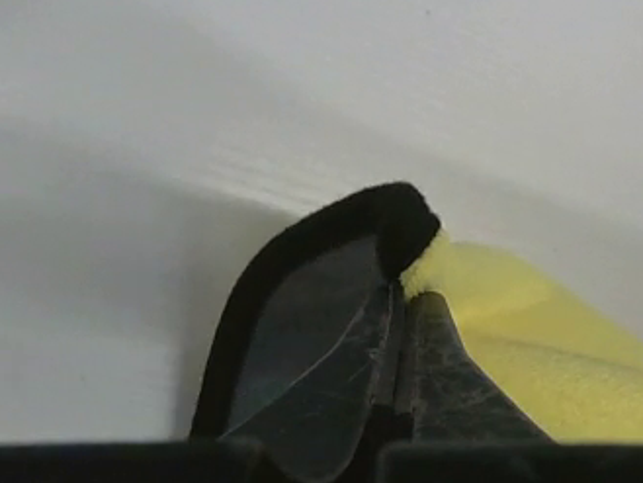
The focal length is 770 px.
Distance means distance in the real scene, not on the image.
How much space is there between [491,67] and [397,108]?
46 mm

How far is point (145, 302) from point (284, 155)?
0.213 ft

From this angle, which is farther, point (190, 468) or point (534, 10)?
point (534, 10)

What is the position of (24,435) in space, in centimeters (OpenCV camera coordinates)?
(-8.5, 5.6, 23.9)

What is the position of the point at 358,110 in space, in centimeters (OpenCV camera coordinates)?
(1.4, -4.7, 27.3)

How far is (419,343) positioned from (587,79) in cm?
23.9

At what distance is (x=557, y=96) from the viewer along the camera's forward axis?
0.307 m

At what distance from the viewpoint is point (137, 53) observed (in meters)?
0.244

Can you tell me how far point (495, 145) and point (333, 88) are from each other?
0.234ft

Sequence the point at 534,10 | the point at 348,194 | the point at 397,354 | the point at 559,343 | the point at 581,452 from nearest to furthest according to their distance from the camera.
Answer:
the point at 581,452, the point at 397,354, the point at 559,343, the point at 348,194, the point at 534,10

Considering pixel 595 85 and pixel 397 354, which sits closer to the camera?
pixel 397 354

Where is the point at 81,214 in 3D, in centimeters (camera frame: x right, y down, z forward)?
(-7.0, -0.8, 24.1)

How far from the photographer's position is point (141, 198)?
247 mm

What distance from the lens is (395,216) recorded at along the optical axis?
0.151 m

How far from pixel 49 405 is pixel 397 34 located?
16.8 centimetres

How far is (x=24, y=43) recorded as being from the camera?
0.232 m

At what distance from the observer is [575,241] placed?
1.031 feet

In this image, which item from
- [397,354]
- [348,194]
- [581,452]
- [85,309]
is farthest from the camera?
[348,194]

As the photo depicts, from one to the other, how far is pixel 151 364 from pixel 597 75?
212 millimetres

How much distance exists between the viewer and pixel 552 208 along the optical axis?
1.012 ft

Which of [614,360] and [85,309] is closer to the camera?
[614,360]

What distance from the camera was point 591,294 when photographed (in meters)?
0.319

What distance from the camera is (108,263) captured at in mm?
244
